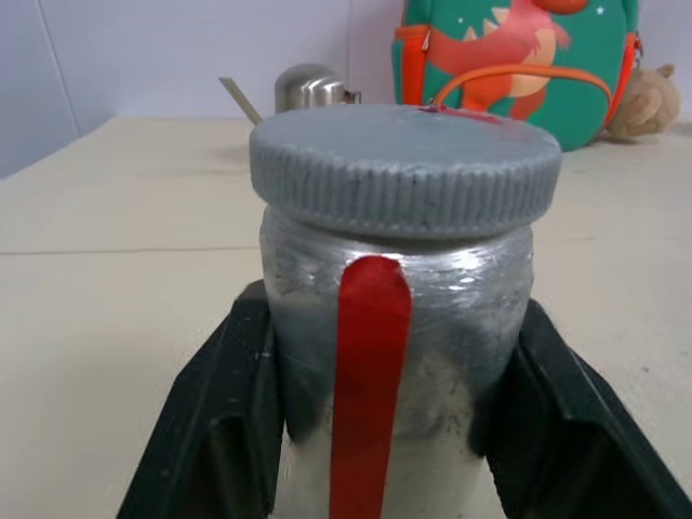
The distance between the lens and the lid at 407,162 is 53 millimeters.
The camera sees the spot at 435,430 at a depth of 64 millimeters.
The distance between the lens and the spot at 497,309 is 61 millimeters.
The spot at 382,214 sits 54 millimeters from the camera.
